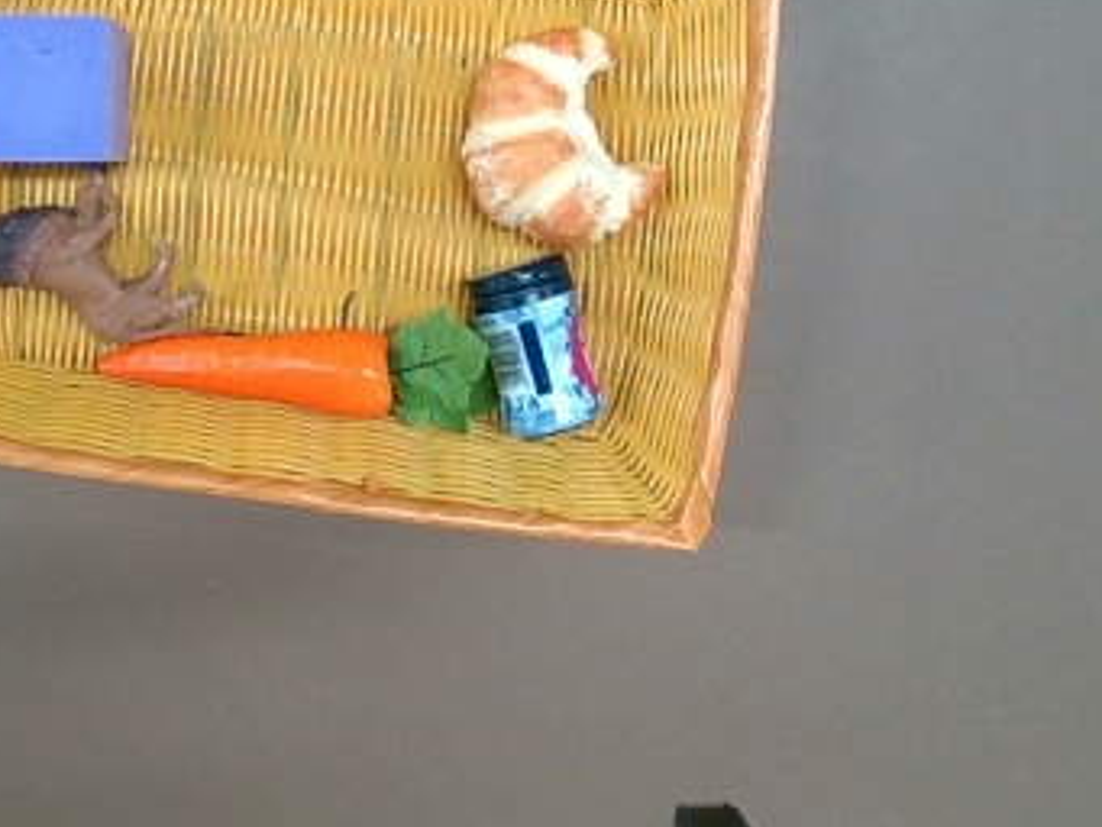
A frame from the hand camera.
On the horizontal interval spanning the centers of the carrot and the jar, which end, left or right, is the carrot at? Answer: Left.
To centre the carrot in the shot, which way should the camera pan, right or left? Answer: Left.
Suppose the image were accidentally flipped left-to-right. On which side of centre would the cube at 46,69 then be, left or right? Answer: Right.
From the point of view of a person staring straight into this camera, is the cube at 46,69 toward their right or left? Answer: Right.
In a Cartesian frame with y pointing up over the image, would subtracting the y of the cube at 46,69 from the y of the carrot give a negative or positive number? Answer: Negative.
